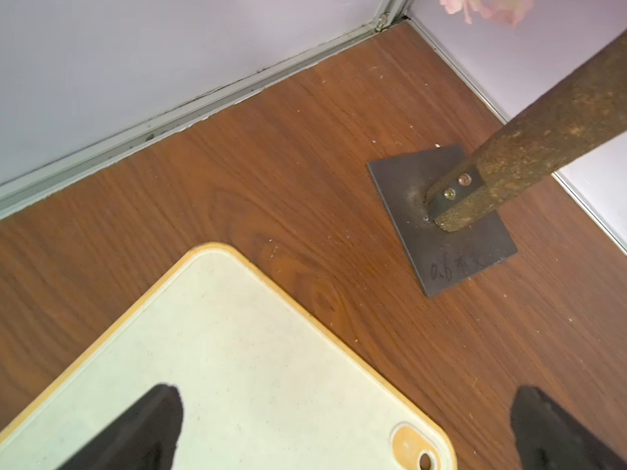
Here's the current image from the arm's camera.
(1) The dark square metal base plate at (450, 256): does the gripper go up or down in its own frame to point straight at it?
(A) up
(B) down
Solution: (B) down
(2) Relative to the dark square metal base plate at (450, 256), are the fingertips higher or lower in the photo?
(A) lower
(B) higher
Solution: (A) lower
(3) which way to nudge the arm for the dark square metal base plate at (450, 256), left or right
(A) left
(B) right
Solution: (B) right
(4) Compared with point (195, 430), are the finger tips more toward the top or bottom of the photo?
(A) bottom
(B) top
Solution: (B) top
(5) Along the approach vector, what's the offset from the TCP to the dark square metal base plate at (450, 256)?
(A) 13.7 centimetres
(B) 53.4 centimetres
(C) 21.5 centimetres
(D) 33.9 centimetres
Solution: (C) 21.5 centimetres
